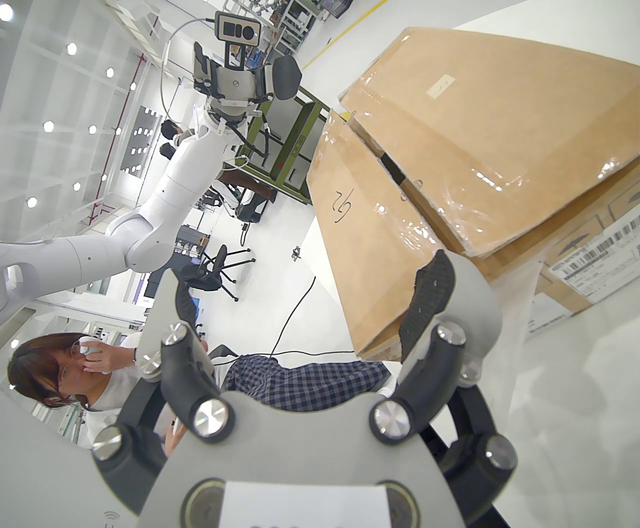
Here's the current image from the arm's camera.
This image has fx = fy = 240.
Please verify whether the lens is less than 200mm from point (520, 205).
yes

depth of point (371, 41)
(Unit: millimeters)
~2167mm

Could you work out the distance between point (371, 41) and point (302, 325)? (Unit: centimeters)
~266.8cm

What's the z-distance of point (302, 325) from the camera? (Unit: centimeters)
~173.5cm

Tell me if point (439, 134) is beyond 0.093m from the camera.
yes

